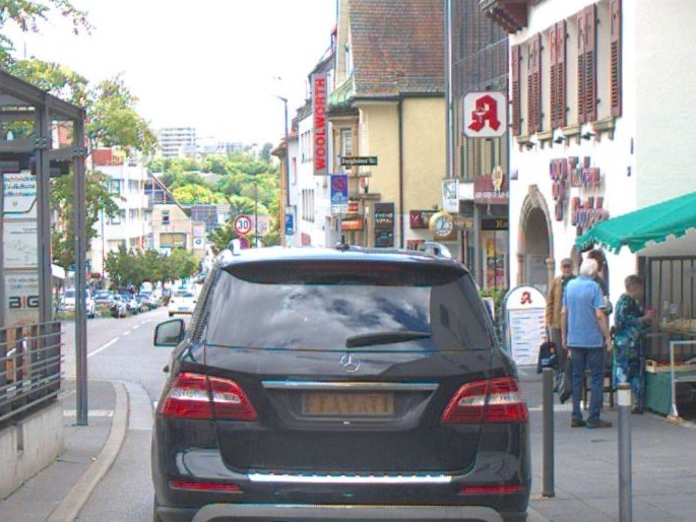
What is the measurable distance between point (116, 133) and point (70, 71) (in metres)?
2.99

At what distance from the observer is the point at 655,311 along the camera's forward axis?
63.4 feet

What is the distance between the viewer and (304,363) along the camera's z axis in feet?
25.3

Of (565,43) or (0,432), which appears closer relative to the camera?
(0,432)

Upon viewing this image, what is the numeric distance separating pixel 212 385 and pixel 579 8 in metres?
17.1

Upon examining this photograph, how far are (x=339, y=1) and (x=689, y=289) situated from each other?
1686 inches

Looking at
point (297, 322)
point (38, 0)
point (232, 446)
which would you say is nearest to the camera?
point (232, 446)

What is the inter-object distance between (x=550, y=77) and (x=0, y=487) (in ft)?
56.3

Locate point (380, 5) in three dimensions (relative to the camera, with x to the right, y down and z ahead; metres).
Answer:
(1.14, -8.61, 58.25)

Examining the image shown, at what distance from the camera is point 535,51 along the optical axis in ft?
88.8

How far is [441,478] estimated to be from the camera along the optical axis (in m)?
7.68

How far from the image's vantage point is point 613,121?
21.7m

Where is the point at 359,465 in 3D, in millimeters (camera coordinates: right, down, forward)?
(49, 916, 7720)

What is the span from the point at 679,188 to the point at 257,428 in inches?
544

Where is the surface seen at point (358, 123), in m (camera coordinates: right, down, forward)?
(0.34, -4.74, 59.30)

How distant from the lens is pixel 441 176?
5647cm

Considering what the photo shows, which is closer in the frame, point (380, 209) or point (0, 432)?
point (0, 432)

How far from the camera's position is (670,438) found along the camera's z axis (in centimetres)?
1640

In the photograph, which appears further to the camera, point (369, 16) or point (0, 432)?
point (369, 16)

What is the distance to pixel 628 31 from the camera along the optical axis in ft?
69.3

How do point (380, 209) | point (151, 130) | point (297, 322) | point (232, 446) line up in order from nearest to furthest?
point (232, 446), point (297, 322), point (151, 130), point (380, 209)

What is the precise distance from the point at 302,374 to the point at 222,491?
2.13 ft

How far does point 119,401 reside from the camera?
22.4 m
